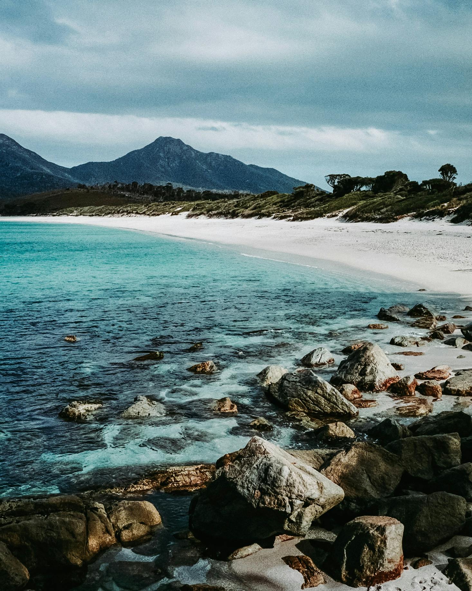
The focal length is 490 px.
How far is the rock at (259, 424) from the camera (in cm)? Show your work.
Edge pixels: (249, 423), (272, 429)
True span ~ 38.3 cm
Span in pixels = sqrt((272 - 249)**2 + (429 - 423)**2) = 24 px
Depth = focal length * true span / span in pixels = 490 * 38.3 / 24 = 782.0 cm
